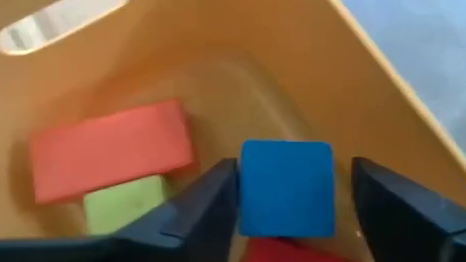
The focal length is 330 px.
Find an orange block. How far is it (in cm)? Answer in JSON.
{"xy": [127, 145], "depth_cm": 12.6}
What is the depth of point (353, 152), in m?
0.131
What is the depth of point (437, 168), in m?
0.092
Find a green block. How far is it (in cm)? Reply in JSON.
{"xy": [118, 203], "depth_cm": 11.6}
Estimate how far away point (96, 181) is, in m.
0.119
